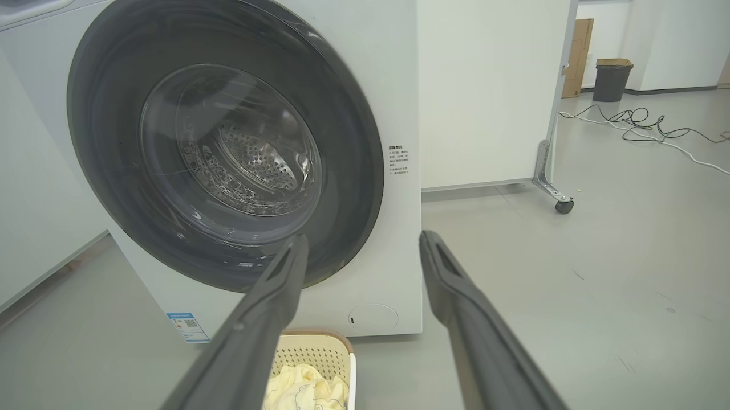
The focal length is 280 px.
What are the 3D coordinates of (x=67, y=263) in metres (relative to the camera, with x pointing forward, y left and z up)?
(1.036, 1.139, -0.220)

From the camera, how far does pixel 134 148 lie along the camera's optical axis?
432 millimetres

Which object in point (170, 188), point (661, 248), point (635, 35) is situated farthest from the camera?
point (635, 35)

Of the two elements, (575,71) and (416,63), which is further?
(575,71)

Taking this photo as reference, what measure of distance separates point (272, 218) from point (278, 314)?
1.521 ft

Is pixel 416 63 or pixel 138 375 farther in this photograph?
pixel 138 375

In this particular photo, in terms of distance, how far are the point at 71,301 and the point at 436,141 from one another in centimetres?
141.3

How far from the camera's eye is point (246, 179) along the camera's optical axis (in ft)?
1.667

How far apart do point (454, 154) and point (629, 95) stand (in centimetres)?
258.9

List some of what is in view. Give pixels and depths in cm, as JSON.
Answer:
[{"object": "dark bin", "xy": [612, 80], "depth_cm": 243.0}]

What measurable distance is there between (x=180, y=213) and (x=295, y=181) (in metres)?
0.214

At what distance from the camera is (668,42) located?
2.292m

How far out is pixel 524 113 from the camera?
3.392 feet

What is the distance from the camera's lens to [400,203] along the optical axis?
47.0cm

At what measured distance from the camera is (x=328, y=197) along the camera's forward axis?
45.2 centimetres

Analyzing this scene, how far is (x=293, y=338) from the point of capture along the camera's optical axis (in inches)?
21.83

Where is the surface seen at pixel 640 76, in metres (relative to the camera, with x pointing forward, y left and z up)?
(2.505, -2.594, 1.220)

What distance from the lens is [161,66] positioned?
0.370m
